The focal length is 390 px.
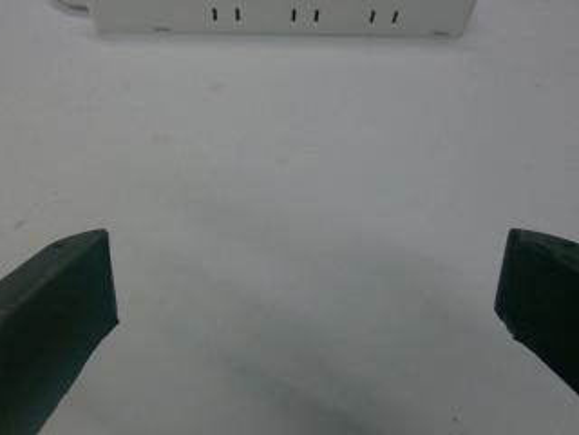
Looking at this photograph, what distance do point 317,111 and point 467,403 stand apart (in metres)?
0.139

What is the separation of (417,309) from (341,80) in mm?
125

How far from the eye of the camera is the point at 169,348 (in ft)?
0.441

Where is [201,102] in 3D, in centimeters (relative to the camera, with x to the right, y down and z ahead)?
(-4.5, -5.8, 19.7)

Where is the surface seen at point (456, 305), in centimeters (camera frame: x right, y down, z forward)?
(6.2, 3.3, 15.0)

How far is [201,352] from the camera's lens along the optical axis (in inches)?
5.29

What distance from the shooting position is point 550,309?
0.262 feet

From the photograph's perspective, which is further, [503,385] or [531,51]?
[531,51]

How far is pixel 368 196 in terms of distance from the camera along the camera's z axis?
0.173m

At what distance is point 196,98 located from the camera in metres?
0.197

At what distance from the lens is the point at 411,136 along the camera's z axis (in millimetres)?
193

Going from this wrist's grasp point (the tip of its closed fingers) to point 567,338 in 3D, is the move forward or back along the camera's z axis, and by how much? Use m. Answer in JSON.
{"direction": "back", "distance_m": 0.036}

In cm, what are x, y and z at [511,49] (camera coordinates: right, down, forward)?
(12.7, -9.6, 23.2)

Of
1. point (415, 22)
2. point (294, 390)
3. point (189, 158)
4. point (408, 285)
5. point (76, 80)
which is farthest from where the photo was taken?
point (415, 22)

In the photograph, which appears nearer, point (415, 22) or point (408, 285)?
point (408, 285)

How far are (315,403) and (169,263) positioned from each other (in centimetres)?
7.3

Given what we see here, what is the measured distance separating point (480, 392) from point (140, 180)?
15.4 centimetres

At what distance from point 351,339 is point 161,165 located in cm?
10.9

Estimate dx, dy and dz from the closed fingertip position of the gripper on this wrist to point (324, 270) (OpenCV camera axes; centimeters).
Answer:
(1.1, 1.4, 4.1)

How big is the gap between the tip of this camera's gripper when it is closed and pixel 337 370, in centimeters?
5.3

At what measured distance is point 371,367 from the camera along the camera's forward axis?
136 mm

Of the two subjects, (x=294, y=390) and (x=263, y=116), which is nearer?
(x=294, y=390)

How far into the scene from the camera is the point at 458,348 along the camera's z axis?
0.142 metres

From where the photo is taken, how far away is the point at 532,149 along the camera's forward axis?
0.193 metres

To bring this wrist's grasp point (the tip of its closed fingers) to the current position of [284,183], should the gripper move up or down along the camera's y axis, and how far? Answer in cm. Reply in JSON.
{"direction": "up", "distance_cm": 2.1}

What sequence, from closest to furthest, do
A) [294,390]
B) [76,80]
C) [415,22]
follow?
[294,390]
[76,80]
[415,22]

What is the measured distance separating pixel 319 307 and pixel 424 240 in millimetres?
53
